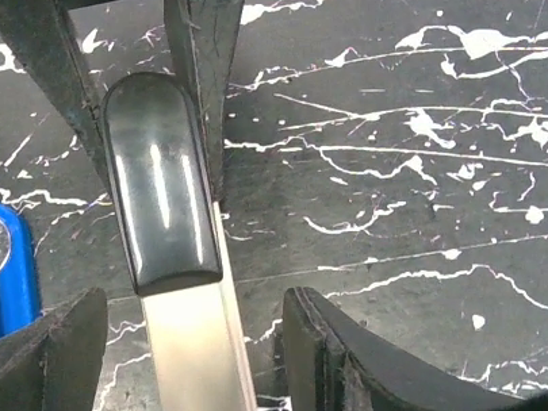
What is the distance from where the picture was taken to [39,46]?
0.136m

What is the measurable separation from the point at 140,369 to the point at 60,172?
9.2 cm

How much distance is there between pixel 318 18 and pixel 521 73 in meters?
0.090

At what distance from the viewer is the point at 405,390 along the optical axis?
75mm

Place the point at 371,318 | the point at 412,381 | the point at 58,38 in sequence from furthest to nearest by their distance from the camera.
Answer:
the point at 371,318 > the point at 58,38 > the point at 412,381

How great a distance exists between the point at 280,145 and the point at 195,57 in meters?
0.080

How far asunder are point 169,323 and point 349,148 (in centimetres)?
11.7

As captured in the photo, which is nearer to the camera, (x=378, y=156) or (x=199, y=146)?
(x=199, y=146)

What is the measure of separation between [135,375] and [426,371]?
13.8 centimetres

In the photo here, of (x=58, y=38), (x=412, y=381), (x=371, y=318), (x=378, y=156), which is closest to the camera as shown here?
(x=412, y=381)

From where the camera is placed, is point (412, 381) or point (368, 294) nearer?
point (412, 381)

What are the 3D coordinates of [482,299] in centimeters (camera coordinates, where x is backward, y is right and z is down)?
(-20.4, 7.7, 3.5)

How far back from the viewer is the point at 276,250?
21.2 centimetres

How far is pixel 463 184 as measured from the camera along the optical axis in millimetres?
221

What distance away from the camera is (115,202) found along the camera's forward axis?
0.147m

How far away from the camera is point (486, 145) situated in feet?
0.742

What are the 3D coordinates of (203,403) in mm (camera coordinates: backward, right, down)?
(-144, -20, 55)

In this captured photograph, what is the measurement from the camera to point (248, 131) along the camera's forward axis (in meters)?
0.230

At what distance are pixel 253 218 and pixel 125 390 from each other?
8.3cm

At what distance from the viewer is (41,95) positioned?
239 mm

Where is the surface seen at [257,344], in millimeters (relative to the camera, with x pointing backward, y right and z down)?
(-199, -6, 53)

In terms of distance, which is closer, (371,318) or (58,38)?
(58,38)

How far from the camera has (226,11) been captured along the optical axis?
147 mm
